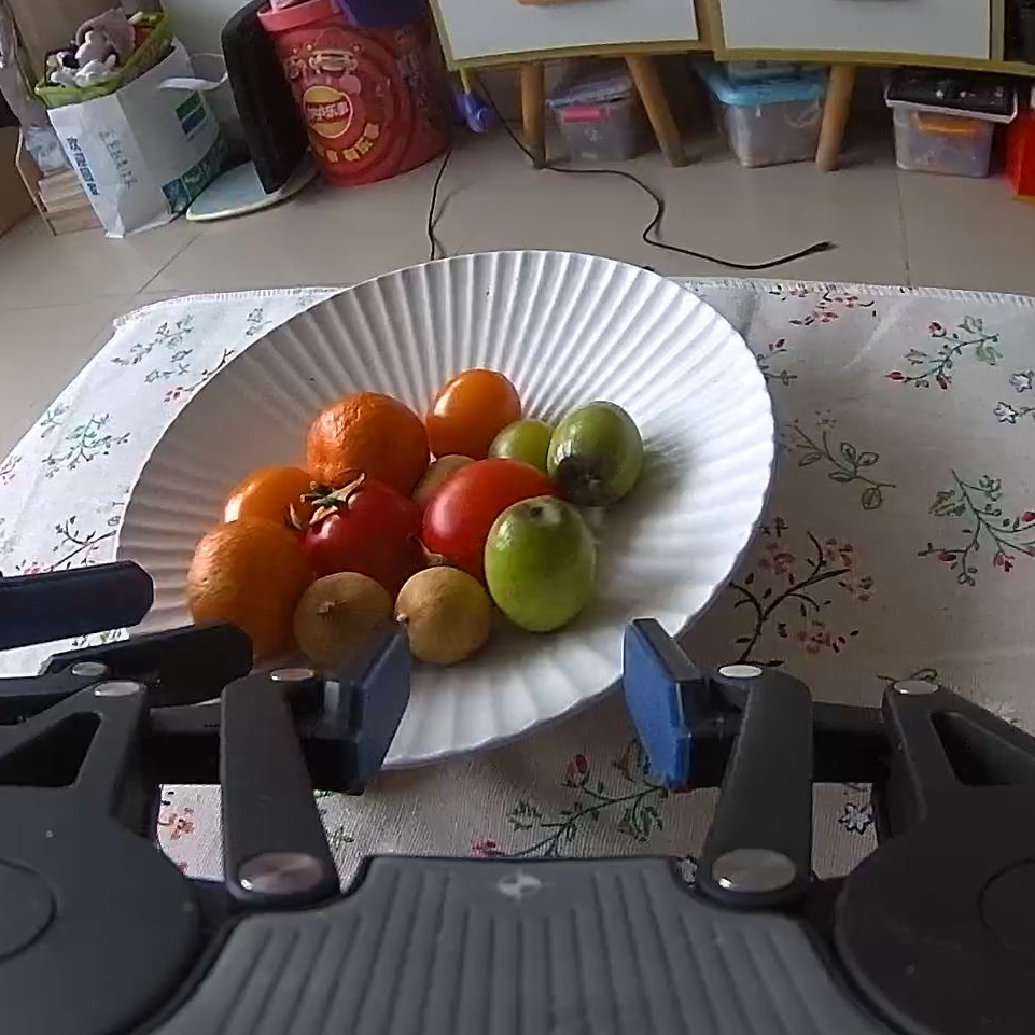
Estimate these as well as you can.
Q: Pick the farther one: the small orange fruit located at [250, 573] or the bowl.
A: The bowl.
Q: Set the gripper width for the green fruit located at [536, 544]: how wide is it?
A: About 2.7 cm.
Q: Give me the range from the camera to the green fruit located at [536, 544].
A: About 18.6 cm.
